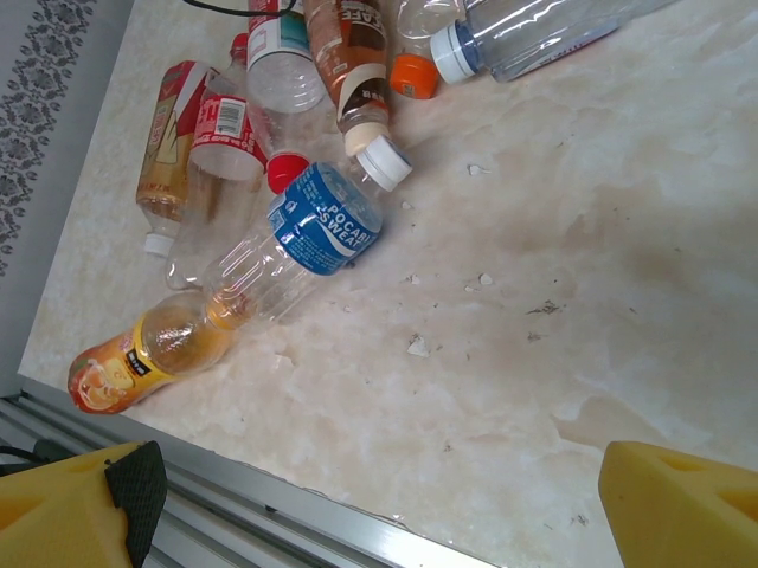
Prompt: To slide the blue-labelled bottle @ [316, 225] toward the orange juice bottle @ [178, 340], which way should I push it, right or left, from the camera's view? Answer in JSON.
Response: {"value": "left"}

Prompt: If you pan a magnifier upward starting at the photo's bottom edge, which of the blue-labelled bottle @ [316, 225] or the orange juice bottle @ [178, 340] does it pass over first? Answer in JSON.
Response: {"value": "the orange juice bottle"}

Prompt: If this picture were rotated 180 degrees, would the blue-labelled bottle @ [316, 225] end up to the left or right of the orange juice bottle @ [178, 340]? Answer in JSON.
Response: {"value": "left"}

